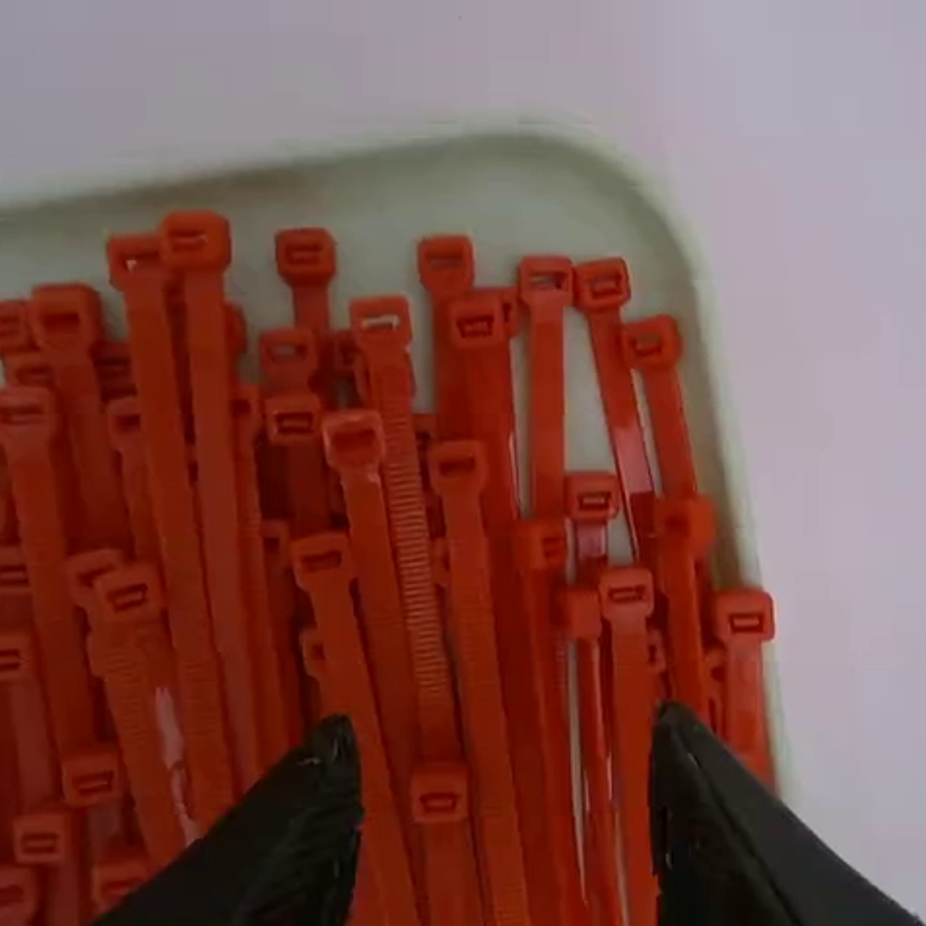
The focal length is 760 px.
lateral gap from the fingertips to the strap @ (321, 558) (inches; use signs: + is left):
1.2
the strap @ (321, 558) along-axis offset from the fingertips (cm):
3.4
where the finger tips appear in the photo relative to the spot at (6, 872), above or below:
above
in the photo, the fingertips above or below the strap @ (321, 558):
below
